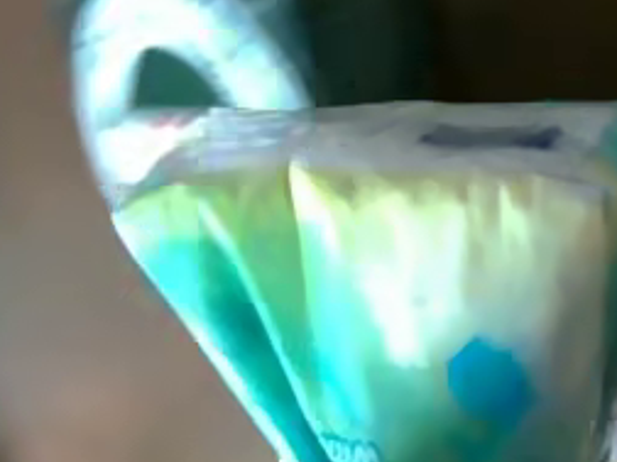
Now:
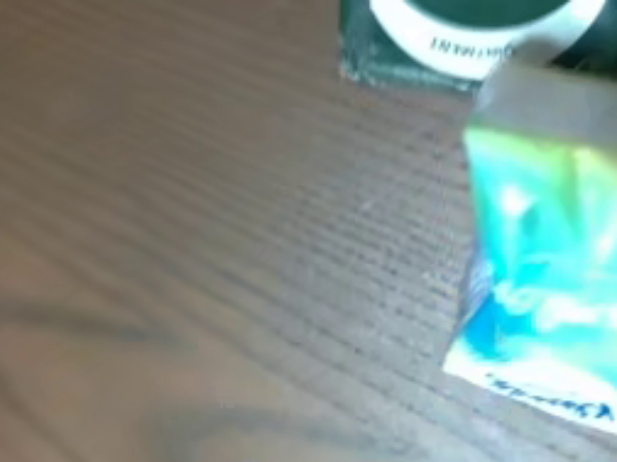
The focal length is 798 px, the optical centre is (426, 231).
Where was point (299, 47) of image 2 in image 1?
hidden
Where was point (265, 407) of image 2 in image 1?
out of view
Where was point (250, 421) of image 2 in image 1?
out of view
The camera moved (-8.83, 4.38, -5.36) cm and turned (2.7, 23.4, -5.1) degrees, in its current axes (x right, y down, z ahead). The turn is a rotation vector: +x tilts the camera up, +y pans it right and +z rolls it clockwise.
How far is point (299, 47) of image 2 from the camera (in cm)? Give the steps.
In image 1: hidden, so can't triangulate
Estimated depth ≈ 20.6 cm
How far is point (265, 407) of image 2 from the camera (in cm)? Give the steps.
In image 1: out of view, so can't triangulate
Estimated depth ≈ 24.3 cm
